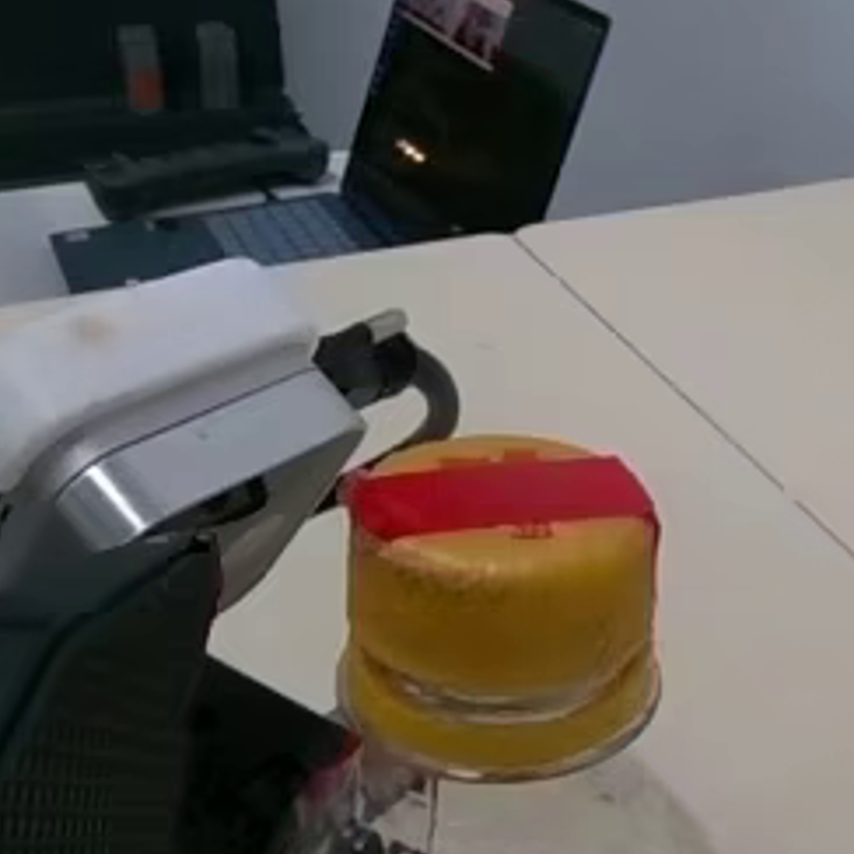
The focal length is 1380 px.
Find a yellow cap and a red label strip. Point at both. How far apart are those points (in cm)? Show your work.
Yellow cap: pixel (502, 635), depth: about 10.5 cm
Red label strip: pixel (533, 495), depth: about 11.3 cm
Offset in the image plane: about 1.1 cm
Depth offset = 11.3 - 10.5 = 0.8 cm
Straight-line distance = sqrt(offset in the image plane^2 + depth offset^2) = sqrt(1.1^2 + 0.8^2) = 1.4 cm
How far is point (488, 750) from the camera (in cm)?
11.0
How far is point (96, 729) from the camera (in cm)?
7.8
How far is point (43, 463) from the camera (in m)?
0.128
